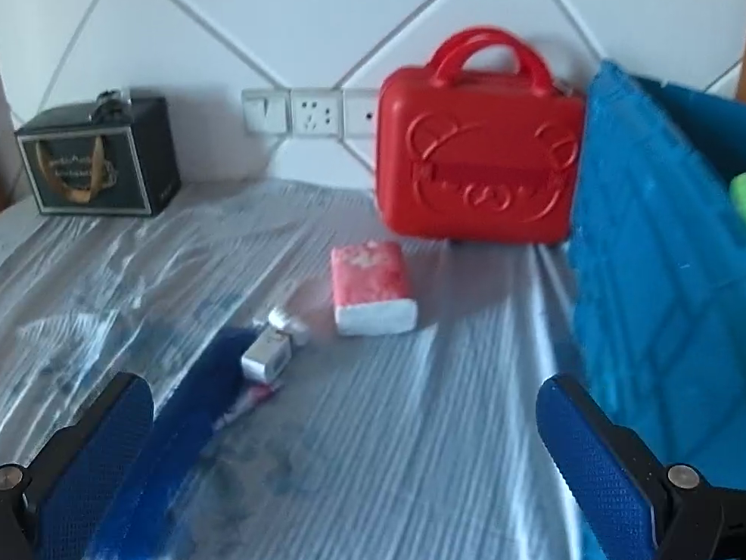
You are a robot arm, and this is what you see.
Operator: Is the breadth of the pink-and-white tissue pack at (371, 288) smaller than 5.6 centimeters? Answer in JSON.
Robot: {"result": false}
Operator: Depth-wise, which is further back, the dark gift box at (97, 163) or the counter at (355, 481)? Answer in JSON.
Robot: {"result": "dark gift box"}
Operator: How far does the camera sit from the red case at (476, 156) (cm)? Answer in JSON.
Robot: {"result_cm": 57.4}
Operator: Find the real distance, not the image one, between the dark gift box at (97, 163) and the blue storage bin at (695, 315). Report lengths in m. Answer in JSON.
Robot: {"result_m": 0.778}
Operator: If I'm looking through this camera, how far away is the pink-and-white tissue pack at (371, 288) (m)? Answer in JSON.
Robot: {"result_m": 0.524}
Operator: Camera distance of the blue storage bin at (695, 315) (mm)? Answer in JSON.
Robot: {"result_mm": 184}
